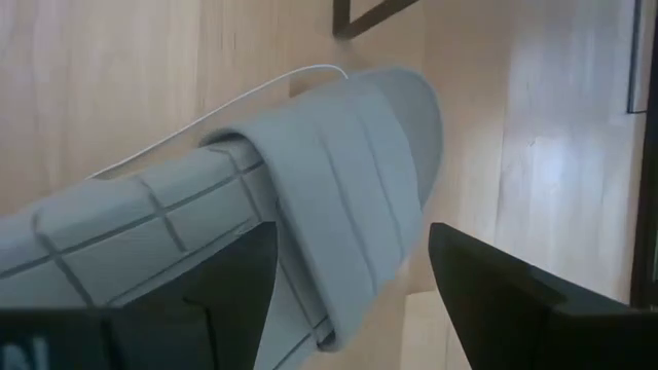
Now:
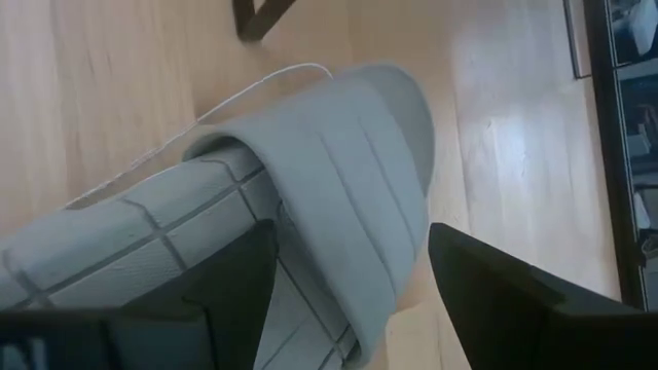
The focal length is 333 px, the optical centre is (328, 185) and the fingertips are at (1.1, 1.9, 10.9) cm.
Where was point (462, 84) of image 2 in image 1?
[514, 100]
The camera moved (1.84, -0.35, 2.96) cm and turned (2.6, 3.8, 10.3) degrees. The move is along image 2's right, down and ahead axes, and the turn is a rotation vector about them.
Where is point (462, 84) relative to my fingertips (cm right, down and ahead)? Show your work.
Match in image 1: (514, 100)
Lens distortion: small
Corrected for the turn = (514, 100) rotated by (-2.6, -3.8, -10.3) degrees = (468, 90)
Disparity in x = 468 - 462 = 6 px, too small to triangulate
Depth by eye ~ 25.6 cm
Right of the camera = (x - centre x) * depth / focal length = (462 - 328) * 25.6 / 333 = 10.3 cm
Down from the camera = (y - centre y) * depth / focal length = (84 - 185) * 25.6 / 333 = -7.8 cm
From the fingertips = (right, down, depth) - fingertips = (10.3, -7.8, 25.6) - (1.1, 1.9, 10.9) = (9.2, -9.7, 14.7) cm
Would closing now pinch that exact spot? no
